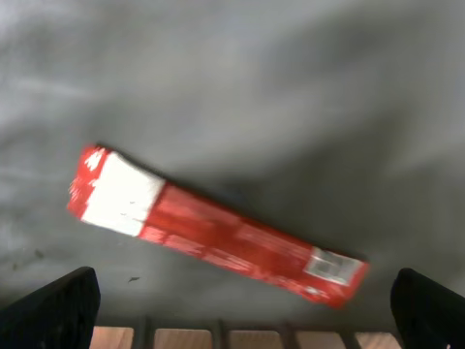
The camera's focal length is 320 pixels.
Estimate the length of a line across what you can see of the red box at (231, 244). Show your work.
Real size ~ 15.7 cm
Endpoints: (77, 176), (350, 297)
Size in the image = sqrt((350 - 77)**2 + (297 - 176)**2) = 299 px
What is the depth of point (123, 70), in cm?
12.7
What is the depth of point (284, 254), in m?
0.162
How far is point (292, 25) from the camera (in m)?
0.129
